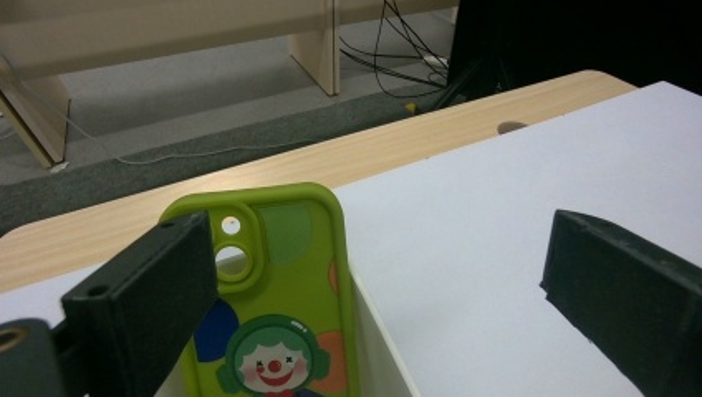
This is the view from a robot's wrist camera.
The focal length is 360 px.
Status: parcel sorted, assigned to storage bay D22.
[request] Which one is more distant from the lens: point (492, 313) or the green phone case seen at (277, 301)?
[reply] point (492, 313)
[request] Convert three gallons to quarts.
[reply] 12 quarts
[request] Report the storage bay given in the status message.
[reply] The storage bay is D22.
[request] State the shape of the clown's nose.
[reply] Round
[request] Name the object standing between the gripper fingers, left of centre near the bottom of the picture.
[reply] A phone case
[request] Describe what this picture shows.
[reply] Two dark gripper fingers reach over a table with a white surface, where a green phone case with a clown design stands, with cables and furniture on the floor behind.
